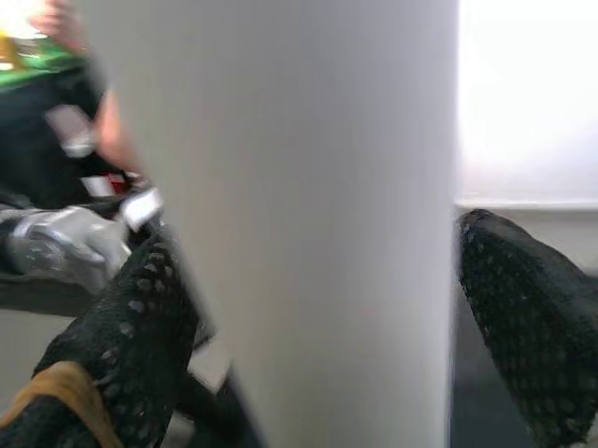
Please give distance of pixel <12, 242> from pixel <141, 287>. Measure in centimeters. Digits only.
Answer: 32.3
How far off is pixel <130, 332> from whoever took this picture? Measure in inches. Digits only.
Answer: 2.4
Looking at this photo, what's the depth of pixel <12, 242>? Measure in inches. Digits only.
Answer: 12.3
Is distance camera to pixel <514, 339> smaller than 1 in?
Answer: No.
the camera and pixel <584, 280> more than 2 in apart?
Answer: Yes.
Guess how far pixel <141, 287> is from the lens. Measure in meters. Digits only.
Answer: 0.066
